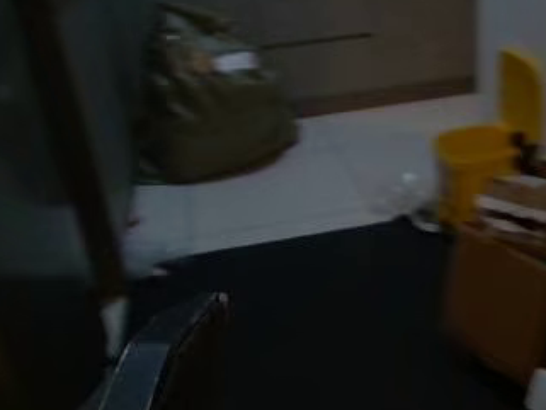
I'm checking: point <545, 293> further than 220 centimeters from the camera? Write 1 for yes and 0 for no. 0
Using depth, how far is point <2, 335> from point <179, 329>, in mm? ~995 millimeters
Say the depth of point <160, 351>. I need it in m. ~0.089 meters
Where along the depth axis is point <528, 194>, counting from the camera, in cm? ~111.1 centimeters
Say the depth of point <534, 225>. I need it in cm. ~108.2 centimeters
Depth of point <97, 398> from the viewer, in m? ~0.081 meters
